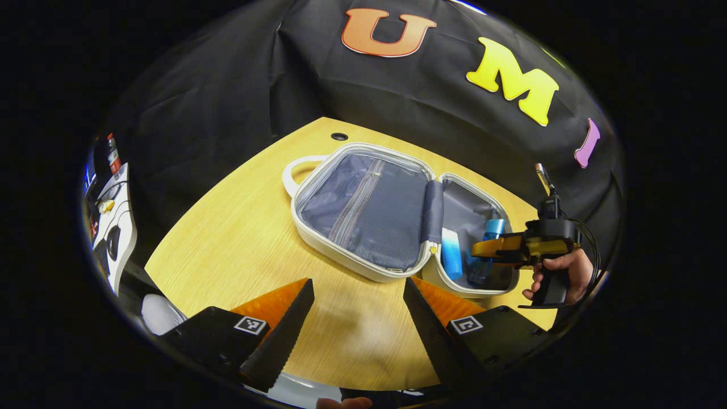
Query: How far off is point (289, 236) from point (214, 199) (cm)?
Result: 18.5 cm
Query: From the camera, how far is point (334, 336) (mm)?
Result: 176 mm
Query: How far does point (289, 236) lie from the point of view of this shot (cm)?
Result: 26.5 cm
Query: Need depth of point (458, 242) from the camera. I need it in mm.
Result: 309 mm
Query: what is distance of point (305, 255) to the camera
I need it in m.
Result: 0.250 m
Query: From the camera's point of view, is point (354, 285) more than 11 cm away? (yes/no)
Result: yes
